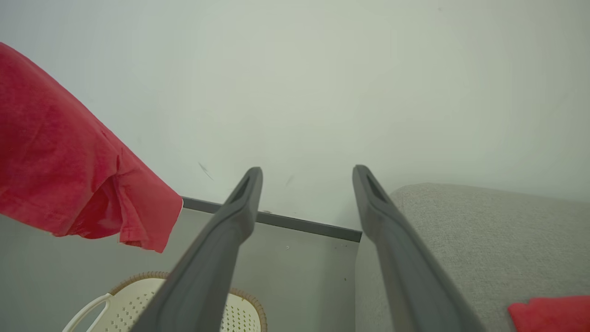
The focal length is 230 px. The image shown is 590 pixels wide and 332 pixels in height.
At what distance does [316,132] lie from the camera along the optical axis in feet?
1.650

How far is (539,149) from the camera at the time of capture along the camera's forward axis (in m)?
0.410

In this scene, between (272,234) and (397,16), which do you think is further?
(272,234)

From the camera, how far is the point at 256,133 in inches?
21.30

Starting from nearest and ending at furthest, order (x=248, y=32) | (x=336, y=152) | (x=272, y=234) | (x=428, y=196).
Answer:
(x=428, y=196) → (x=248, y=32) → (x=336, y=152) → (x=272, y=234)

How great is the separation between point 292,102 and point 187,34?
0.809 feet

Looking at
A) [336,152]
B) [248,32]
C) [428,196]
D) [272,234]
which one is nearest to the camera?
[428,196]

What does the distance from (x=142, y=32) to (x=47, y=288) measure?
0.630 meters

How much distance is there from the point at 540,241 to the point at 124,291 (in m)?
0.614

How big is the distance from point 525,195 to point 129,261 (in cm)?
84.9

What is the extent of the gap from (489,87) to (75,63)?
0.904 meters

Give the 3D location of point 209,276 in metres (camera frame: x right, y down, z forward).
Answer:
(-0.024, 0.031, 0.063)

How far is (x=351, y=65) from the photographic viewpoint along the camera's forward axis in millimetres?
414

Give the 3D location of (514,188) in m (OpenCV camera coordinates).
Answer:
(0.455, 0.051, 0.463)

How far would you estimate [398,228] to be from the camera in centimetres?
7.2

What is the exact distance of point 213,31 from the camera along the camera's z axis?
438mm

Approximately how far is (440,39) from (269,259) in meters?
0.596

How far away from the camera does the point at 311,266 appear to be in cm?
60.0

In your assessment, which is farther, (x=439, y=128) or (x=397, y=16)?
(x=439, y=128)

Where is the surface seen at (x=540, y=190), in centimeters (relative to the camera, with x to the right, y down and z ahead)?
(50.4, 5.4, 45.1)

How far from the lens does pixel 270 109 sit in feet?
1.639

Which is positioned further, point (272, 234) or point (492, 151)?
point (272, 234)

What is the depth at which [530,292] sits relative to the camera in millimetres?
204
